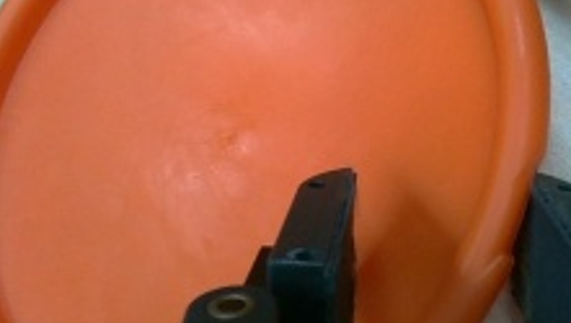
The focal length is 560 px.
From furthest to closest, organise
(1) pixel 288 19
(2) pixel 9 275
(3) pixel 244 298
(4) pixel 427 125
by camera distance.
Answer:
(2) pixel 9 275 > (1) pixel 288 19 > (4) pixel 427 125 > (3) pixel 244 298

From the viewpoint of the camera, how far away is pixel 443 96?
0.096 metres

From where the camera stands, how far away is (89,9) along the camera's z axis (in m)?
0.157

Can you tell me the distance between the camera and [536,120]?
0.262 ft

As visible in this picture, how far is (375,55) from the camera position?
0.356ft

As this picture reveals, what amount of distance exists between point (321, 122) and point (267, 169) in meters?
0.015

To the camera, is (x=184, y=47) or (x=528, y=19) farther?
(x=184, y=47)

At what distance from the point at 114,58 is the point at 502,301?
4.26 inches

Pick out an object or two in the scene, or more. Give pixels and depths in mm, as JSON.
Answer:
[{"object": "plate", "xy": [223, 122], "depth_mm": 128}]

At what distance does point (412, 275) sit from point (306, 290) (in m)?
0.028

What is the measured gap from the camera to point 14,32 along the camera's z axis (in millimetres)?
159

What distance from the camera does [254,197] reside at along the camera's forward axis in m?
0.116

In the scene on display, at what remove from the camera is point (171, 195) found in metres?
0.127

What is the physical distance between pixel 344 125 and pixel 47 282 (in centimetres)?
8.3

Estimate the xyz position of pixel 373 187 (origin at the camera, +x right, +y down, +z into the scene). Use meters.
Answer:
(0.016, 0.005, 0.101)

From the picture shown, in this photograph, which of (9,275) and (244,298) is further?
(9,275)

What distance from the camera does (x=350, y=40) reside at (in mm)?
114

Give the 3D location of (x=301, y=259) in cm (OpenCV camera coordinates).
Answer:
(0.2, 1.2, 7.0)
